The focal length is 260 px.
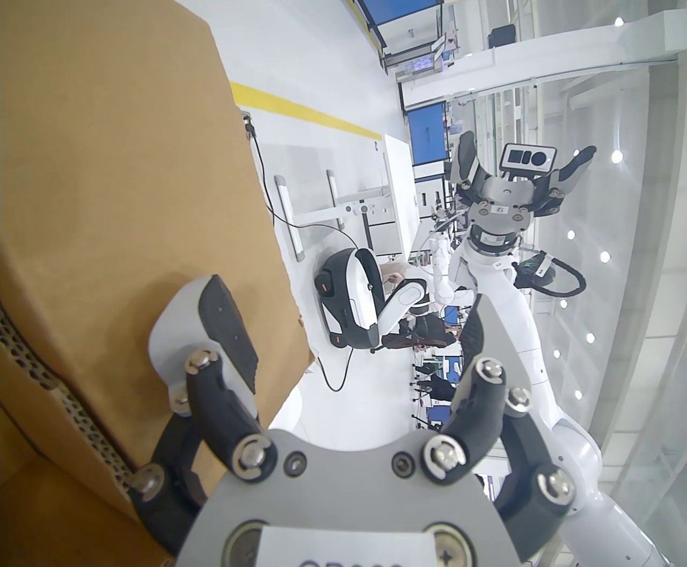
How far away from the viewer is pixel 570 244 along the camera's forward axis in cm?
580.9

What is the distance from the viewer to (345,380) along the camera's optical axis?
91.31 inches

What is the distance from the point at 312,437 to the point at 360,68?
13.488 ft

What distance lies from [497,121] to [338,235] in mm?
6165

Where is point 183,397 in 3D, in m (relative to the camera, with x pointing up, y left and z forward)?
(-0.037, 0.054, 0.081)

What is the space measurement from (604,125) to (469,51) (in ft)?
10.777

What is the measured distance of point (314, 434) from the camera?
1806 millimetres

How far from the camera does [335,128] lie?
7.665 feet

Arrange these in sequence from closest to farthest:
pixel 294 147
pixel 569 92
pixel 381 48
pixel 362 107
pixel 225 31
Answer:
pixel 225 31 < pixel 294 147 < pixel 362 107 < pixel 381 48 < pixel 569 92

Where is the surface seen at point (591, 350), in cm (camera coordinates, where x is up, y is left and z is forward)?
(-158.5, -570.0, 575.6)

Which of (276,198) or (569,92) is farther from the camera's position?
(569,92)

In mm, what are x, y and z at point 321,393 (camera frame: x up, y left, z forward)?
(-827, 213, 1914)

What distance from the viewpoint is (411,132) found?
6.016 meters

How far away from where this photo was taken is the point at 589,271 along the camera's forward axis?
5677 mm

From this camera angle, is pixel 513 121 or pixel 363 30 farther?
pixel 513 121

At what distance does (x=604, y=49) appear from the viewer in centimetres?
399.9

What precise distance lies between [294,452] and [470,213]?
35.4 centimetres

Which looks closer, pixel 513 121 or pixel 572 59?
pixel 572 59

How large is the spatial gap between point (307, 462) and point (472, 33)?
7.257 meters

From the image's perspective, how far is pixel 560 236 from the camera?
5903 mm

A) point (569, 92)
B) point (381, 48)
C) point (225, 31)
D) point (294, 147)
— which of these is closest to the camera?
point (225, 31)

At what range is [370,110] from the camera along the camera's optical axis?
3.453 meters

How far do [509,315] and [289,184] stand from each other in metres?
1.500
